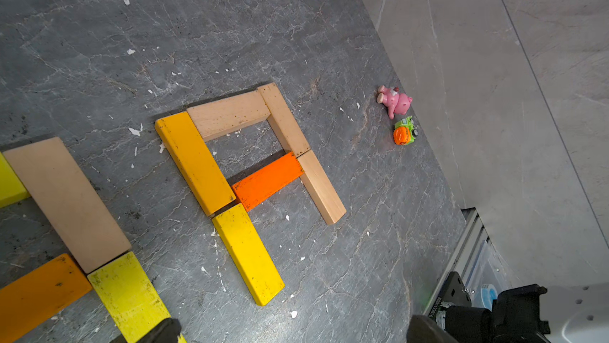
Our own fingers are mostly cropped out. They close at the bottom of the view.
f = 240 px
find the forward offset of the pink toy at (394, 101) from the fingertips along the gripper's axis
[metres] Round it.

0.40 metres

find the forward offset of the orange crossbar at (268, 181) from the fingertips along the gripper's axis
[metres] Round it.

0.18 metres

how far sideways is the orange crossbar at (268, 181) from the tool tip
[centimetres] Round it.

Left: 3 centimetres

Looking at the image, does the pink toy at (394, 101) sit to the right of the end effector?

Yes

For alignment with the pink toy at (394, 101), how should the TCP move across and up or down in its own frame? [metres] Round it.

Right: 0.18 metres / up: 0.04 metres

